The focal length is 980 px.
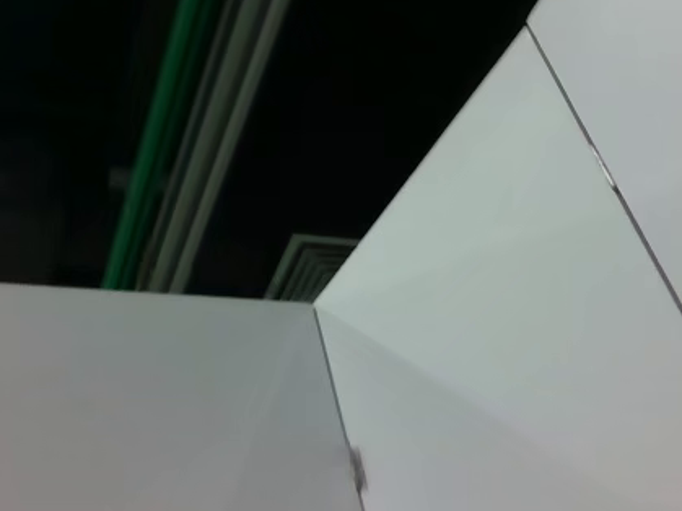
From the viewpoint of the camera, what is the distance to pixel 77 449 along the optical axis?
870 millimetres

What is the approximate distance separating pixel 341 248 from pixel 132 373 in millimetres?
2371

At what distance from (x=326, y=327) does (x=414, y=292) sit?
16.6 centimetres

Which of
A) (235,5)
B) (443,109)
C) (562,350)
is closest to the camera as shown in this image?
(562,350)

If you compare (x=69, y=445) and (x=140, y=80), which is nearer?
(x=69, y=445)

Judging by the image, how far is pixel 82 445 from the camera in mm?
874

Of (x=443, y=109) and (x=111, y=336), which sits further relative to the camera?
(x=443, y=109)

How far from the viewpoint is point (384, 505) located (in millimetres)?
905

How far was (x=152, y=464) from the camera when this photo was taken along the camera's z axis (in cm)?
88.4

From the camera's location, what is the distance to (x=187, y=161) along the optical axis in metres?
2.64

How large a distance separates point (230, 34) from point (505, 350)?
1.73 m

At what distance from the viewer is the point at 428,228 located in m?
0.92

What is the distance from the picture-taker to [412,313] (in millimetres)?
921

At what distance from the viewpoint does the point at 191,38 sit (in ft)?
7.90

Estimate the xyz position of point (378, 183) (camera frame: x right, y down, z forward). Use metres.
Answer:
(0.116, -0.225, 3.043)

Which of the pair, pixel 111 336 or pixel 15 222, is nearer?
pixel 111 336

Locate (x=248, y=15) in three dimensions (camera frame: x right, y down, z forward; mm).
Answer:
(-218, -566, 2315)

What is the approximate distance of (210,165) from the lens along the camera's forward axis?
8.625 feet

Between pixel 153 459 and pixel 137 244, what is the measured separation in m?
2.08

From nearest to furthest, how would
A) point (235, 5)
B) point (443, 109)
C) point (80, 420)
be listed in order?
point (80, 420) < point (235, 5) < point (443, 109)

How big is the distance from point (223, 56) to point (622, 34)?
69.65 inches

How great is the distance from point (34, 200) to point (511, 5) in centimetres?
153.1

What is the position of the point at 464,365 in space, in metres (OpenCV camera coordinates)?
(0.105, 0.093, 0.836)
